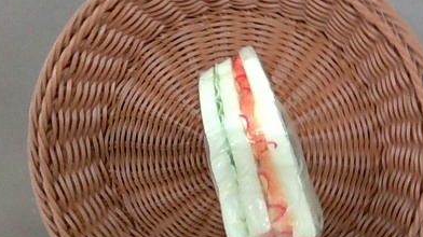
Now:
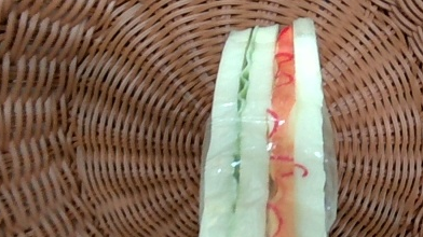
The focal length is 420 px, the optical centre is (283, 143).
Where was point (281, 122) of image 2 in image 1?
[250, 119]
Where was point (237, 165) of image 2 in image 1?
[230, 155]
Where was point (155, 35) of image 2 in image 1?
[150, 94]
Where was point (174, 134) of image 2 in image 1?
[186, 159]
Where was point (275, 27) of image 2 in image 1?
[228, 60]
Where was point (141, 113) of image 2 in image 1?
[159, 153]
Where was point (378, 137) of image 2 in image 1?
[329, 110]
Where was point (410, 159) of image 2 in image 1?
[359, 118]
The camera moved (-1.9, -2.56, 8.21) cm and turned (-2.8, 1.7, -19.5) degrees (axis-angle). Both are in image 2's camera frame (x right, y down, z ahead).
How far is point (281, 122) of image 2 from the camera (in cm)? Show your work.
Same point in image 1: (250, 119)
Lens distortion: small
Corrected for the turn = (250, 119) rotated by (2.8, -1.7, 19.5) degrees = (251, 87)
Shift in y = 87 - 122 = -35 px
Pixels from centre = 87 - 143 = -56 px
Depth = (focal length × move down - pixels from centre × move ahead) / shift = (420 × (-2.56) - (-56) × 8.21) / (-35) = (-1075.2 - (-459.76)) / (-35) = -615.44 / (-35) = 17.6 cm
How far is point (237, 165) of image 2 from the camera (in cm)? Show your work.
Same point in image 1: (230, 155)
Lens distortion: small
Corrected for the turn = (230, 155) rotated by (2.8, -1.7, 19.5) degrees = (220, 114)
Shift in y = 114 - 165 = -51 px
Pixels from centre = 114 - 143 = -29 px
Depth = (focal length × move down - pixels from centre × move ahead) / shift = (420 × (-2.56) - (-29) × 8.21) / (-51) = (-1075.2 - (-238.09)) / (-51) = -837.11 / (-51) = 16.4 cm
